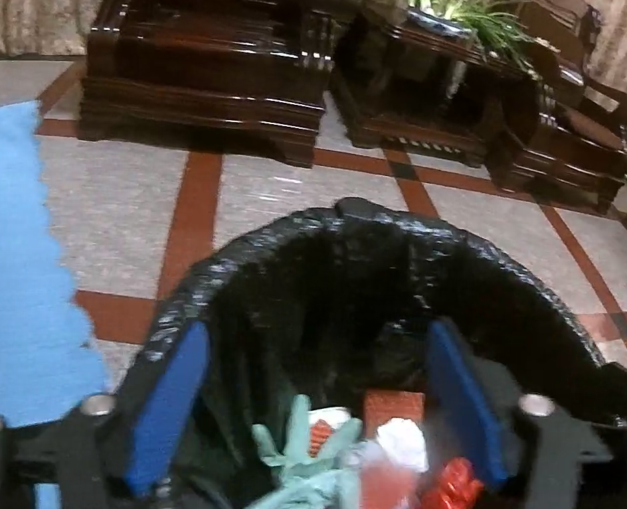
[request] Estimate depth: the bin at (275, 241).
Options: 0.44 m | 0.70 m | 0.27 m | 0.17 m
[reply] 0.27 m
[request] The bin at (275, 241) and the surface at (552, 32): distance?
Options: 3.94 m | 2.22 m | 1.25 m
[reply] 2.22 m
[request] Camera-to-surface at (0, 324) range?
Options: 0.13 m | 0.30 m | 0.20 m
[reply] 0.20 m
